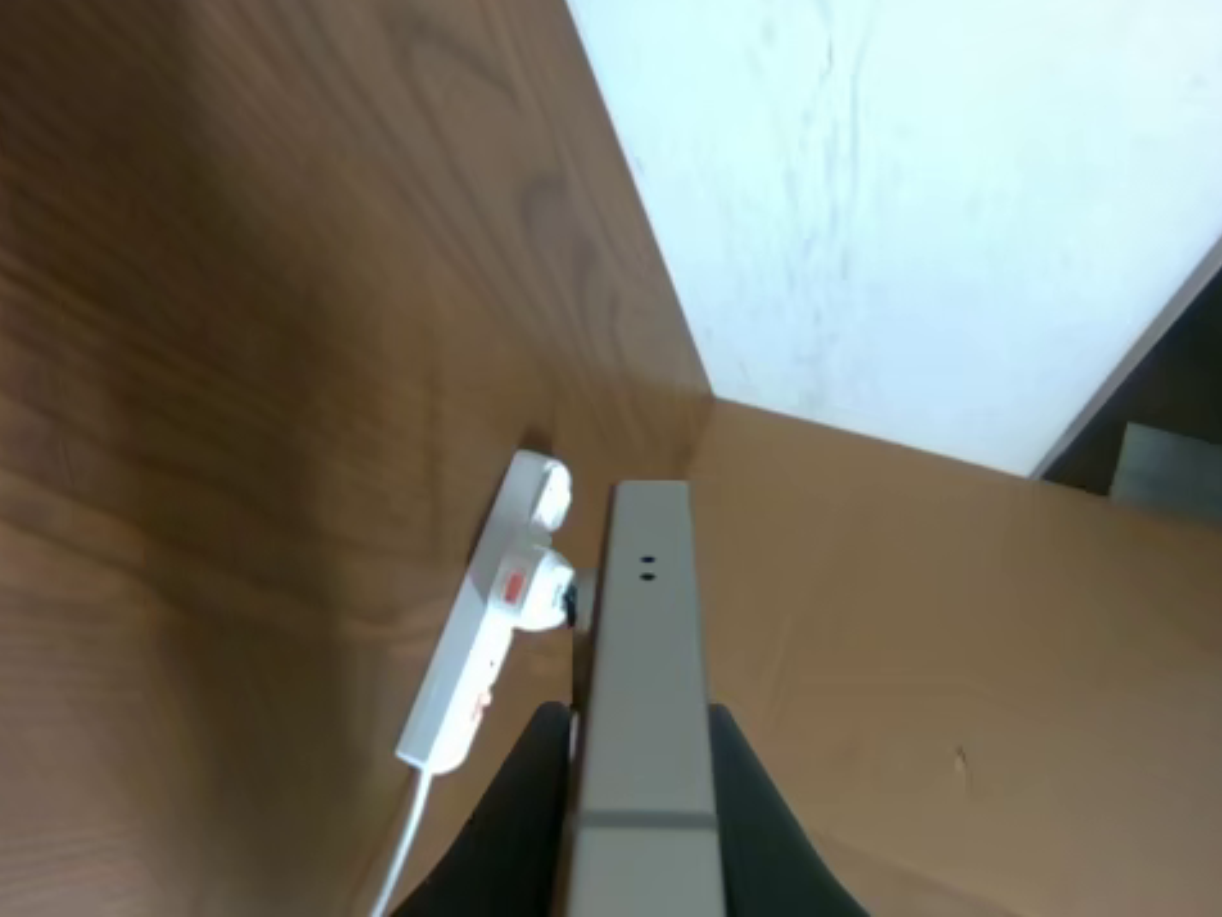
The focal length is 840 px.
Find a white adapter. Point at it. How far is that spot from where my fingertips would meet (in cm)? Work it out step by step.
Where the fingertips would meet: at (632, 750), depth: about 9.5 cm
White adapter: at (517, 581), depth: about 50.6 cm
Forward = object depth - fingertip depth = 50.6 - 9.5 = 41.1 cm
Right of the fingertips: about -7.4 cm
Down from the fingertips: about 4.3 cm
Straight-line distance = sqrt(forward^2 + right^2 + down^2) = sqrt(41.1^2 + (-7.4)^2 + 4.3^2) = 42.0 cm
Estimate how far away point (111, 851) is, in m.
0.315
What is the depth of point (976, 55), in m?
0.384
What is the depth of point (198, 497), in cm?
30.6
